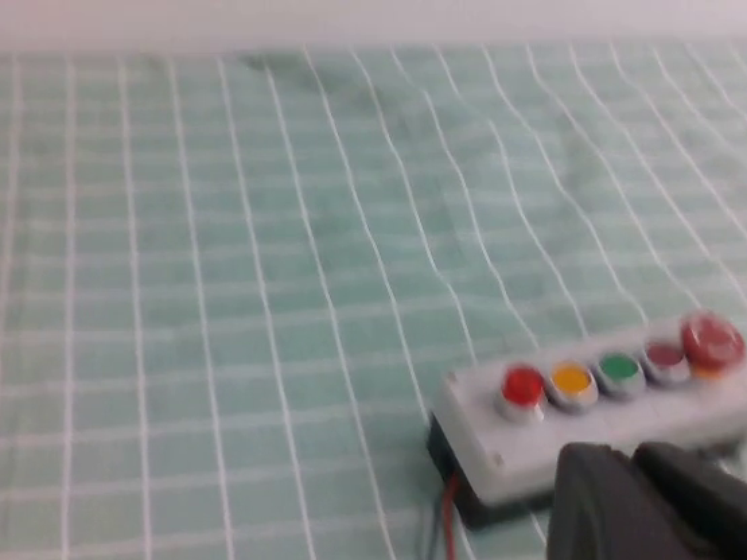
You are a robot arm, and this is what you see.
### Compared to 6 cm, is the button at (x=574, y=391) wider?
no

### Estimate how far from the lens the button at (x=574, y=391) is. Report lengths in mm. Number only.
478

